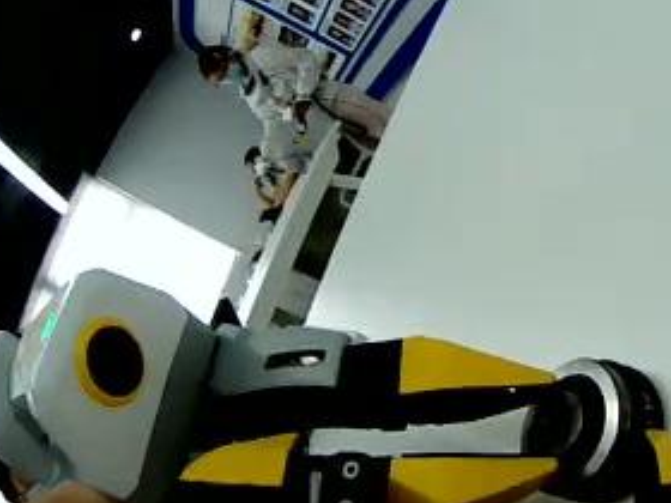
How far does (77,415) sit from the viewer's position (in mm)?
140

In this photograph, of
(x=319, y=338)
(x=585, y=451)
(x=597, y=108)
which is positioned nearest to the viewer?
(x=585, y=451)

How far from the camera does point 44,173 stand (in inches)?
145.19

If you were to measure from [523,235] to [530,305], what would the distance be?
0.148 ft

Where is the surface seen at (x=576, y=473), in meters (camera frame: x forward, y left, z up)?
(0.114, -0.059, -0.061)

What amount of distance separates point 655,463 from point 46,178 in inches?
175.96

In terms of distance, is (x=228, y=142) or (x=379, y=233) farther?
(x=228, y=142)

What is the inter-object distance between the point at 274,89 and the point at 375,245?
1.998m

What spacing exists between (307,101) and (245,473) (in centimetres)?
229.7

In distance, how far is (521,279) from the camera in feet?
0.723

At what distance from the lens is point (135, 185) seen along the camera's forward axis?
415.7 cm

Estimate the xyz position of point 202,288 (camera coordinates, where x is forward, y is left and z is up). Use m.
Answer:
(4.134, 1.118, -0.316)

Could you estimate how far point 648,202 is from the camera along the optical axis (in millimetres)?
154

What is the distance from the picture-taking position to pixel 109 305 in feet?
0.519

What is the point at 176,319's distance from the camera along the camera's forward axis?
6.46 inches

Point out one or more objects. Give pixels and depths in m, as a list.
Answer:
- round steel wheel (605,427): 0.112 m

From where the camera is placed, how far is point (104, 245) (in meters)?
4.023

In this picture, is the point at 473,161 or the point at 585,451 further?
the point at 473,161
